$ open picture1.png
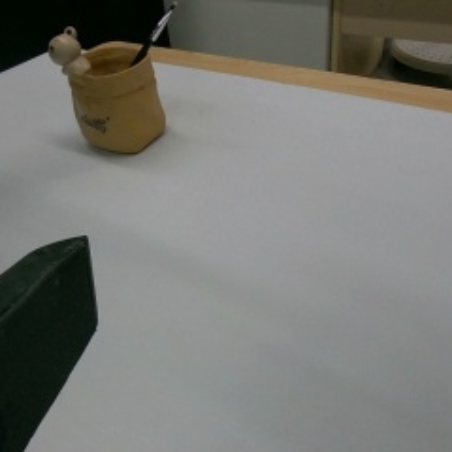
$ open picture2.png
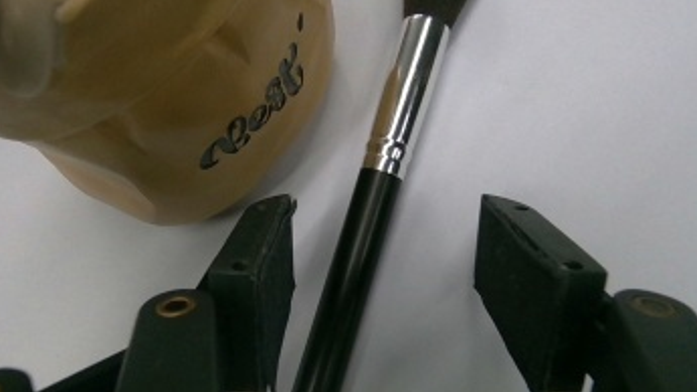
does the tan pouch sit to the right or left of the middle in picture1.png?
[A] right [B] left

[B] left

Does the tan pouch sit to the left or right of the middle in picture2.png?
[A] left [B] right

[A] left

